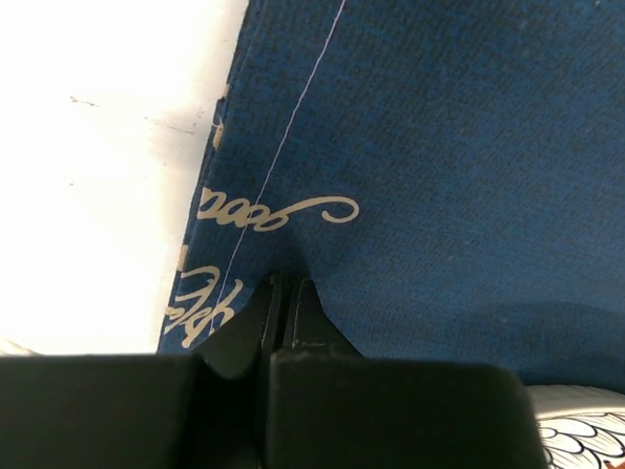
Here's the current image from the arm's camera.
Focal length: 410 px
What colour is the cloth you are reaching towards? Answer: Dark blue
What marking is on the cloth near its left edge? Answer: Cursive-style lettering
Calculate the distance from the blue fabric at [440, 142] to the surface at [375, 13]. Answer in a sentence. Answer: It's about 3.9 centimetres.
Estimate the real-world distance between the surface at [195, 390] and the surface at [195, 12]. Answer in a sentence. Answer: That's roughly 7.9 centimetres.
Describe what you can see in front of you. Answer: My dark gripper is over a blue cloth with tan script-like lettering, lying on a white surface, and part of a patterned object shows in the bottom right corner.
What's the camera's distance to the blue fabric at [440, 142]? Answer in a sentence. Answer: The camera is 11.4 centimetres from the blue fabric at [440, 142].
